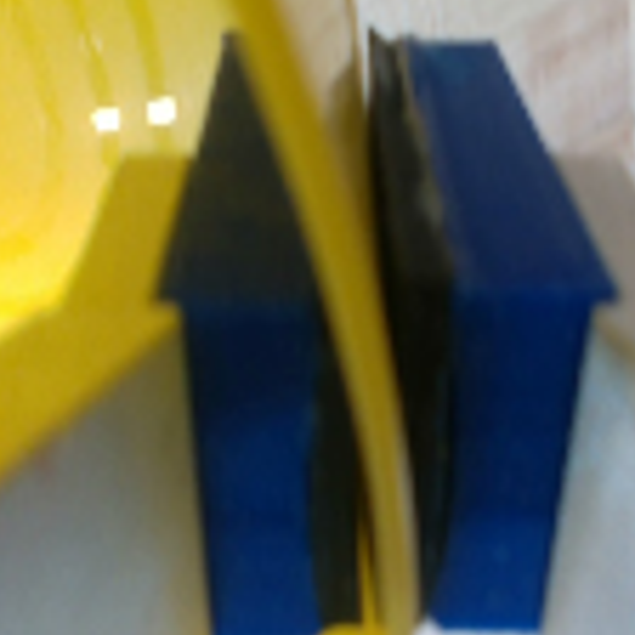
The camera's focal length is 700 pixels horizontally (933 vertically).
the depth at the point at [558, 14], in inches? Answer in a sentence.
From the viewpoint of this photo, the point at [558, 14] is 5.6 inches away.
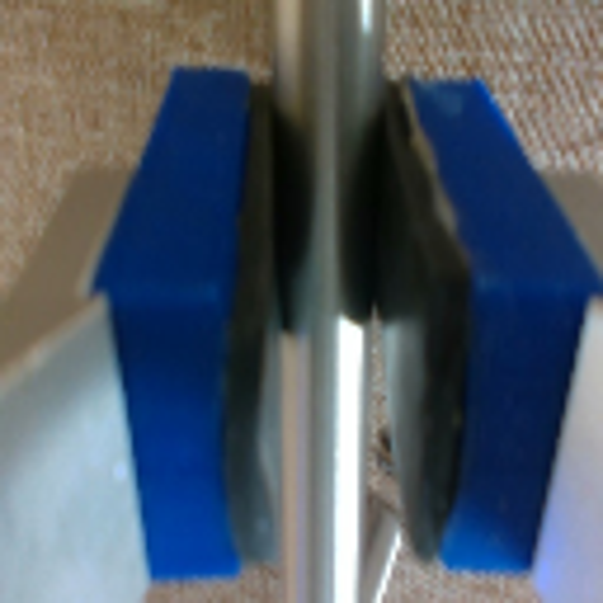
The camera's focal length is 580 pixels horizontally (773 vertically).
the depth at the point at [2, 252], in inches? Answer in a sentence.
From the viewpoint of this photo, the point at [2, 252] is 8.8 inches away.
